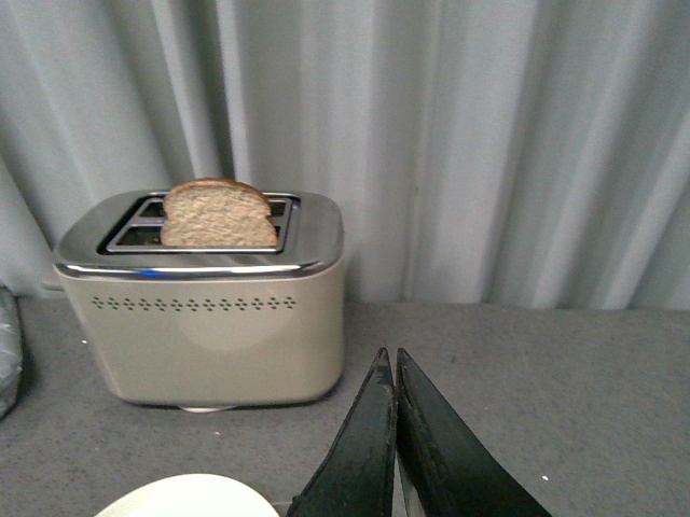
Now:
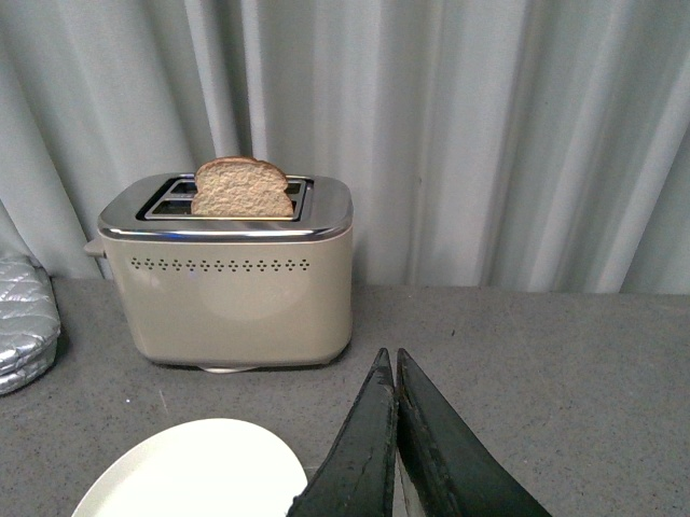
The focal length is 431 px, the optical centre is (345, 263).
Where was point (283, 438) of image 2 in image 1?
[266, 495]
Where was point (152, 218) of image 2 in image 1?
[116, 250]
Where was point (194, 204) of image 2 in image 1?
[164, 231]
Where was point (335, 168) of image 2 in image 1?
[325, 178]
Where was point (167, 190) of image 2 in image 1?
[135, 213]
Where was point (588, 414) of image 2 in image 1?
[601, 457]
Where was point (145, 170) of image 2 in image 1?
[113, 184]
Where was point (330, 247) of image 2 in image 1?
[318, 282]
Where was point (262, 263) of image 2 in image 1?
[242, 301]
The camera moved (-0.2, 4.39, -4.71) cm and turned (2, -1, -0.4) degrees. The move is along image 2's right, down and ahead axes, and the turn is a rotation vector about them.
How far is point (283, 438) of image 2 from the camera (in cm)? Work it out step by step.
In image 1: (266, 495)
Lens distortion: small
Corrected for the turn = (266, 495) rotated by (-2, 1, 0.4) degrees = (271, 513)
Shift in y = 513 − 438 = 75 px
Pixels from centre = 513 − 263 = 250 px
Depth = (focal length × move down − pixels from centre × move ahead) / shift = (431 × 4.39 − 250 × (-4.71)) / 75 = (1892.09 − (-1177.5)) / 75 = 3069.59 / 75 = 40.9 cm
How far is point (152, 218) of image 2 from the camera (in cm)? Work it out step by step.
In image 1: (116, 250)
Lens distortion: small
Corrected for the turn = (116, 250) rotated by (-2, 1, 0.4) degrees = (126, 264)
Shift in y = 264 − 218 = 46 px
Pixels from centre = 264 − 263 = 1 px
Depth = (focal length × move down − pixels from centre × move ahead) / shift = (431 × 4.39 − 1 × (-4.71)) / 46 = (1892.09 − (-4.71)) / 46 = 1896.8 / 46 = 41.2 cm
